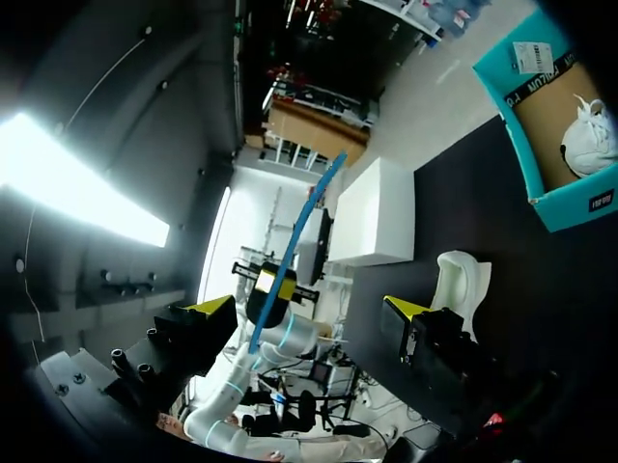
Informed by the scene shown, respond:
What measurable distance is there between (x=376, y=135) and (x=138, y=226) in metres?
3.415

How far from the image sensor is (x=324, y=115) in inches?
122.96

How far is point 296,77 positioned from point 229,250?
404.2 cm

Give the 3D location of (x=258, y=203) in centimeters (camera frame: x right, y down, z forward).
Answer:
(-131.2, -62.0, 500.8)

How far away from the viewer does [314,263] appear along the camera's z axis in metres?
1.728

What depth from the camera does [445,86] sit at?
4.337ft

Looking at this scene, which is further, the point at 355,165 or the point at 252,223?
the point at 252,223

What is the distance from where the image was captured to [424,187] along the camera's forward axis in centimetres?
55.4

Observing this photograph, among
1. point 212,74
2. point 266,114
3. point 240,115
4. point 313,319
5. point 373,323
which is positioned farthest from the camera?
point 266,114

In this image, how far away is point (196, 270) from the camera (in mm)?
4413

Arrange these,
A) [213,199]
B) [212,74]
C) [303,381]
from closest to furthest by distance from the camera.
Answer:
[303,381], [212,74], [213,199]

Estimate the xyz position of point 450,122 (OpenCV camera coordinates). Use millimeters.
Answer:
(1233, -932, 1311)

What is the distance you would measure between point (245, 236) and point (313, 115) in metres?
3.184

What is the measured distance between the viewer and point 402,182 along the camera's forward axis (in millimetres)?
587

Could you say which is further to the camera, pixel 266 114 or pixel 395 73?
pixel 266 114

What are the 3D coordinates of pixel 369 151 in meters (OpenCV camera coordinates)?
(0.958, -1.237, 3.084)

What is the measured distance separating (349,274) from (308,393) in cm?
169.3

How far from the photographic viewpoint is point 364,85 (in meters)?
3.319

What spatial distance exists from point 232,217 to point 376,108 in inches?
158.70

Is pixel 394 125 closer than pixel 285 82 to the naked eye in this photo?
Yes

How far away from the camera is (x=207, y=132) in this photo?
4026 millimetres

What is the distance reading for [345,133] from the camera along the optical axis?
323.9 cm

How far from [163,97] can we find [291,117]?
86.90 inches
